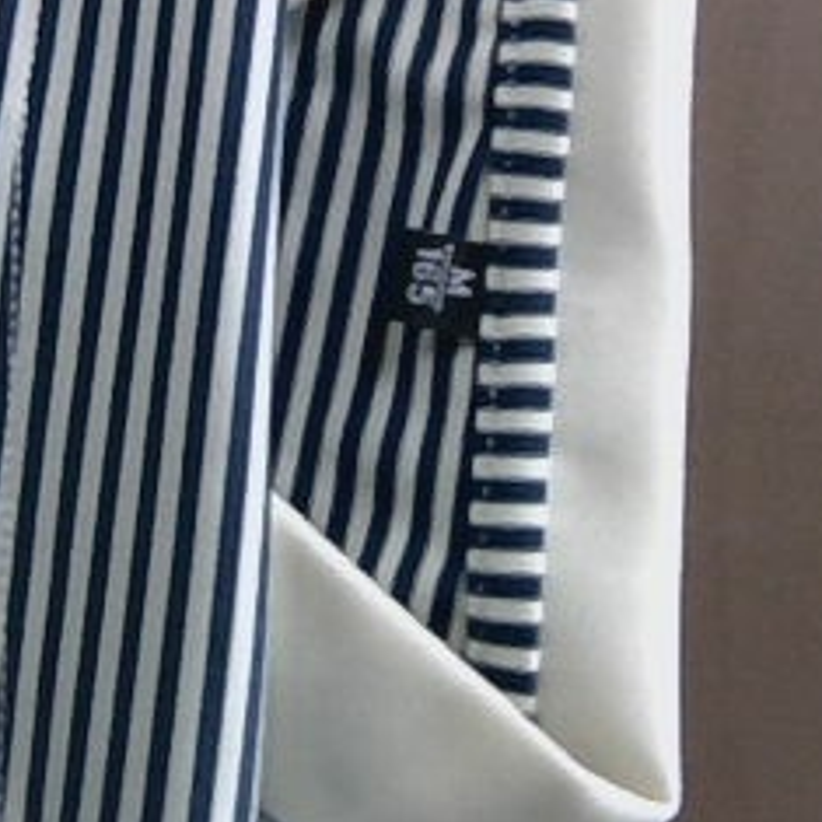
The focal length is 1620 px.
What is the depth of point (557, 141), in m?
0.23
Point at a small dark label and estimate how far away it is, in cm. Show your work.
Location: (435, 278)
Edges: (387, 275), (480, 293)
Size in pixels = √((480 - 387)² + (293 - 275)²) = 95 px
Physical size ≈ 1.4 cm
Depth = focal length × physical size / size in pixels = 1620 × 1.4 / 95 = 23.9 cm
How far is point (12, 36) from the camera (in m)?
0.23
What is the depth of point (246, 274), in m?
0.22
